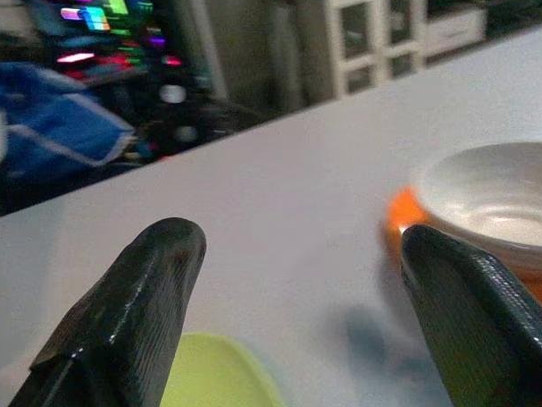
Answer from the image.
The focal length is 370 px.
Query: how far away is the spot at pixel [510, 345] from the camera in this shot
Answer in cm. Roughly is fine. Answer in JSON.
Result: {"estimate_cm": 6}
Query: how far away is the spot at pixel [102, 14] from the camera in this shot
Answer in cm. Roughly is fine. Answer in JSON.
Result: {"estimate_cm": 102}
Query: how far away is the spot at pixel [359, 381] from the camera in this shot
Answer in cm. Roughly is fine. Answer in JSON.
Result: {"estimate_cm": 22}
